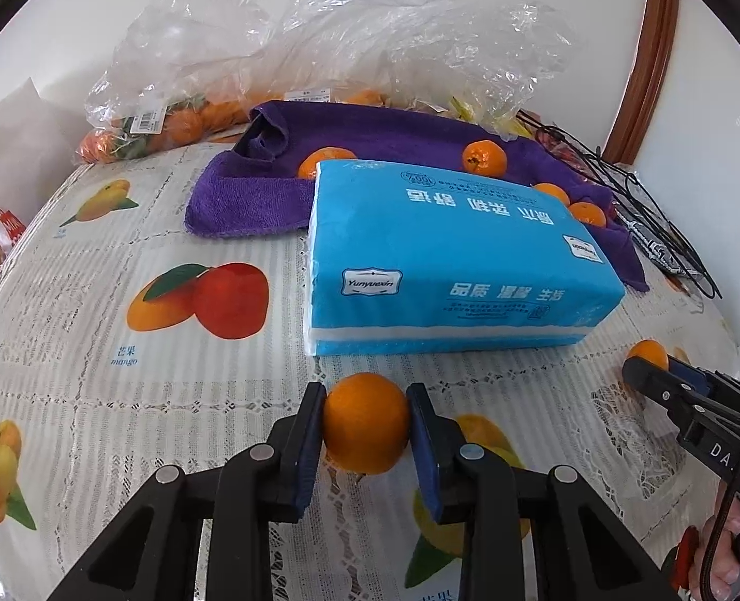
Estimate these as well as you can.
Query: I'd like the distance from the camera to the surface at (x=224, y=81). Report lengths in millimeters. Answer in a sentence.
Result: The surface at (x=224, y=81) lies at roughly 256 millimeters from the camera.
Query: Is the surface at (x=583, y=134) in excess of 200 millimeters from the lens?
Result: yep
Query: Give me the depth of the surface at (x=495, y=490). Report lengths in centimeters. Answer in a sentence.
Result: The depth of the surface at (x=495, y=490) is 6 centimeters.
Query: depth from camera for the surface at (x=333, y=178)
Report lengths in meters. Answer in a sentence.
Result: From where the picture was taken, the surface at (x=333, y=178) is about 0.13 meters away.
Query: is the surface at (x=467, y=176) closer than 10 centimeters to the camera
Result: nope
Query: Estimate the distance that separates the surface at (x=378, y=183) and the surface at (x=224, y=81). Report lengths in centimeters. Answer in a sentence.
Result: distance from the surface at (x=378, y=183) to the surface at (x=224, y=81) is roughly 28 centimeters
